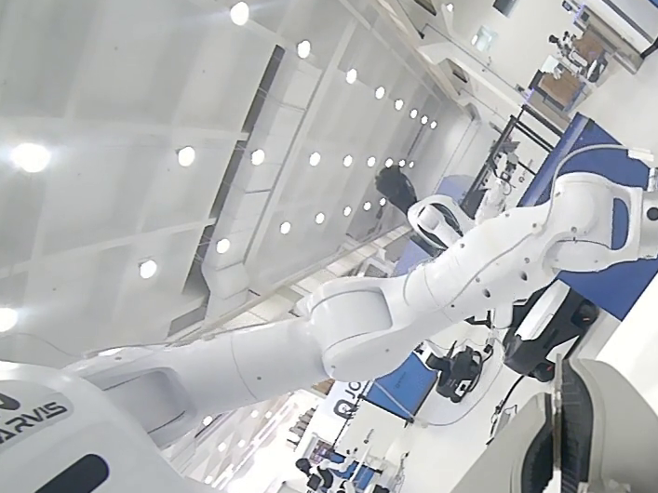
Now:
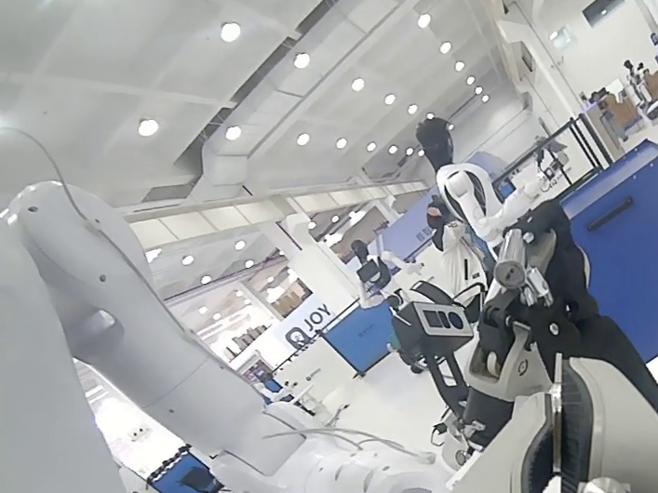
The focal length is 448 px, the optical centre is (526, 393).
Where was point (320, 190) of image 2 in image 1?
[317, 268]
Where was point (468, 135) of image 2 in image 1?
[429, 165]
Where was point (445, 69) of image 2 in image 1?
[387, 112]
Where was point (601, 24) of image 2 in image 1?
[515, 10]
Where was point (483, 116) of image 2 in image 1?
[437, 142]
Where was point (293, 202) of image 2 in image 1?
[297, 288]
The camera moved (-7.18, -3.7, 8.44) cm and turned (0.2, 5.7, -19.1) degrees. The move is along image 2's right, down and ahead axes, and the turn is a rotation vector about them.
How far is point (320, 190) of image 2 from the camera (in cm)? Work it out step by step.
Match in image 1: (317, 268)
Lens distortion: small
Corrected for the turn = (317, 268) rotated by (-0.2, -5.7, 19.1) degrees = (317, 192)
Disparity in x = 317 - 320 = -3 px, too small to triangulate
Depth ≈ 579.5 cm
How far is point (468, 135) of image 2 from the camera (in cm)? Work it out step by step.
Match in image 1: (429, 165)
Lens distortion: small
Corrected for the turn = (429, 165) rotated by (-0.2, -5.7, 19.1) degrees = (464, 136)
Disparity in x = 464 - 468 = -4 px, too small to triangulate
Depth ≈ 609.9 cm
